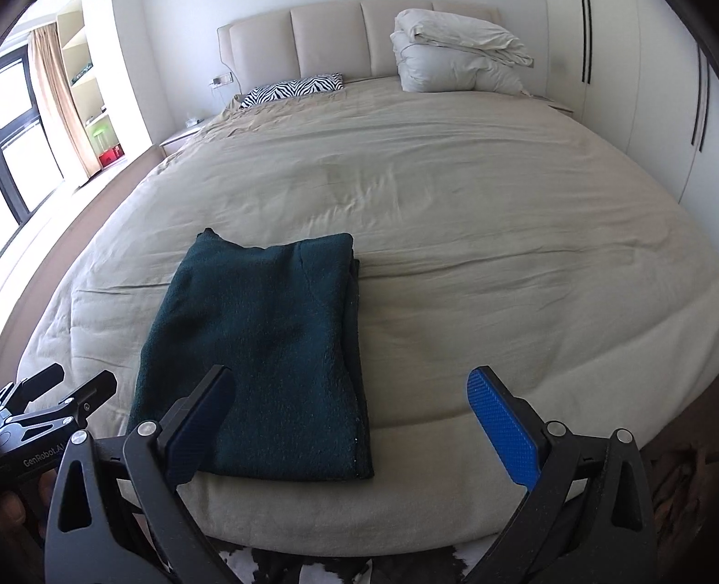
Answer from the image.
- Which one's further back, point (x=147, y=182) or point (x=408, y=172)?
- point (x=147, y=182)
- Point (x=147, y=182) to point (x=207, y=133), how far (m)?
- 0.500 m
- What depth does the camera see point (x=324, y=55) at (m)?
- 1.268 m
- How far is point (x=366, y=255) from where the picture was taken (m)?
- 0.371 m
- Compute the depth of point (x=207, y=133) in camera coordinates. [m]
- 1.084 m
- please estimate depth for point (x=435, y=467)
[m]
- 0.198 m
